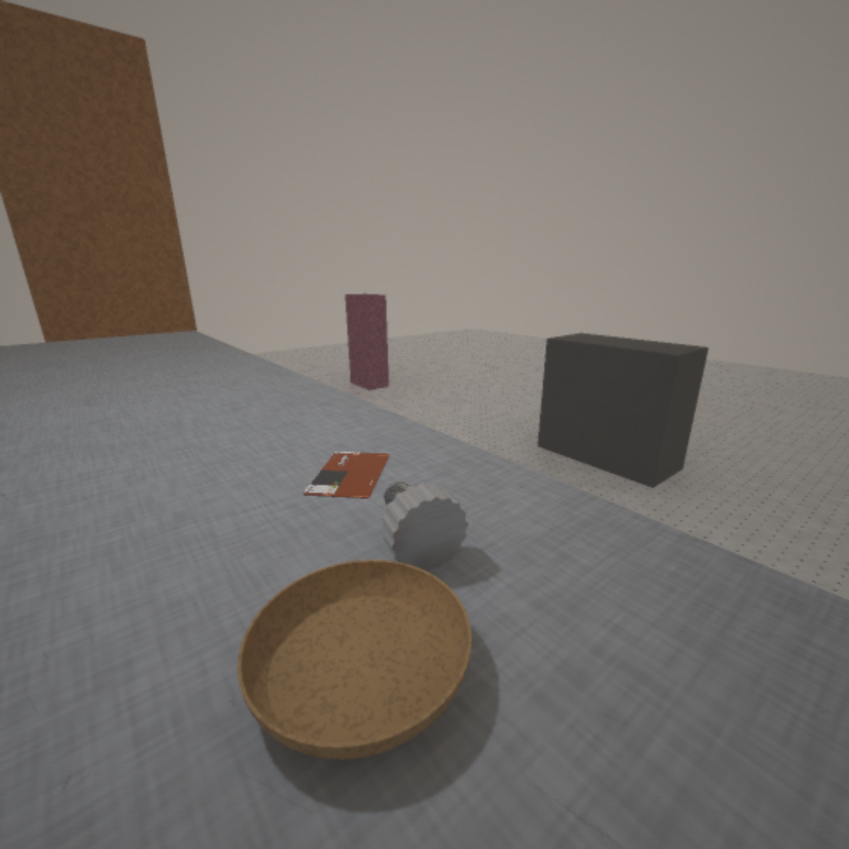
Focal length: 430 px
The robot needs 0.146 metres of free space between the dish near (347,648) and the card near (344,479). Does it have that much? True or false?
False.
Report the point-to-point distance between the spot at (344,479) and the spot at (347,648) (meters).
0.177
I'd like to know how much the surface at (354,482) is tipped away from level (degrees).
0
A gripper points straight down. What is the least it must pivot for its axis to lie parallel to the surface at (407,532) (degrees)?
0
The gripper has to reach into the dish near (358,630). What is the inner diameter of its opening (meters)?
0.094
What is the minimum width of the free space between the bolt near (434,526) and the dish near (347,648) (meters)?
0.007
